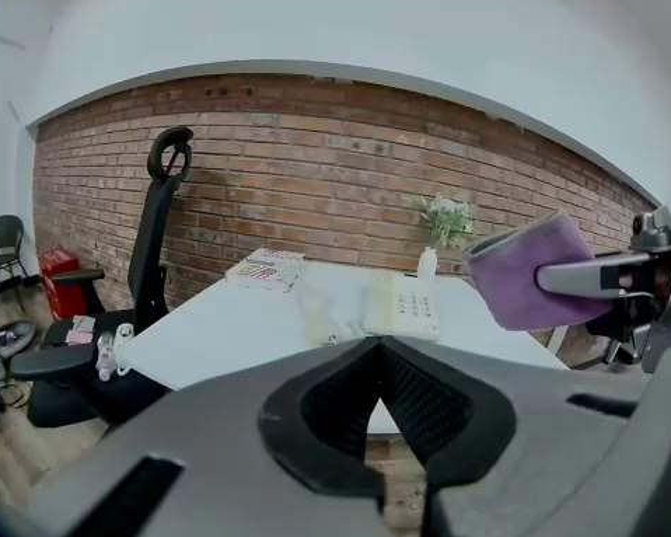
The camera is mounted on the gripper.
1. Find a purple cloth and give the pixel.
<530, 275>
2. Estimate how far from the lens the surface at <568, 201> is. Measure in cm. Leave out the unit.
62.7
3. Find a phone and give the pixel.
<401, 306>
